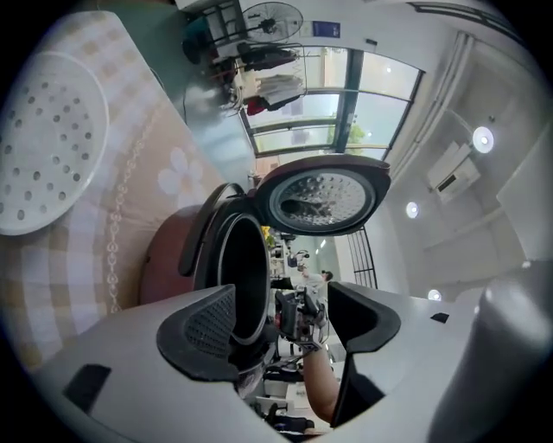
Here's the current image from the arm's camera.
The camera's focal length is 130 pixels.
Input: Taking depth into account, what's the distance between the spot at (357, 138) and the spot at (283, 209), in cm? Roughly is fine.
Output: 425
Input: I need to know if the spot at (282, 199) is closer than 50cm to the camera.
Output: yes
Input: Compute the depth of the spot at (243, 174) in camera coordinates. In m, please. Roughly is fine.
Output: 2.71
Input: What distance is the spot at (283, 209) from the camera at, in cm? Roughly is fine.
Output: 31
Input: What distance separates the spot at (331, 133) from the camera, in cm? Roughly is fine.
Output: 305
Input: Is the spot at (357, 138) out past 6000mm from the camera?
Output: no
